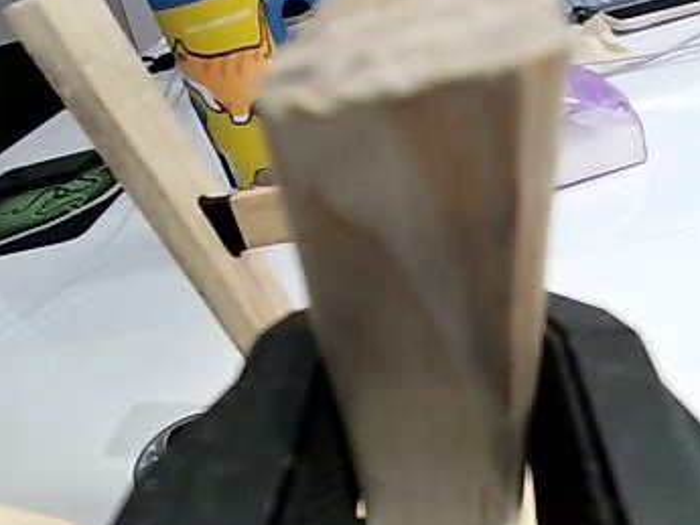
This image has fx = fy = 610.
[INFO] farther of the point at (339, 507) and the point at (82, 376): The point at (82, 376)
[INFO] depth at the point at (84, 365): 0.481 m
[INFO] larger camera distance the point at (412, 371) or the point at (216, 15): The point at (216, 15)
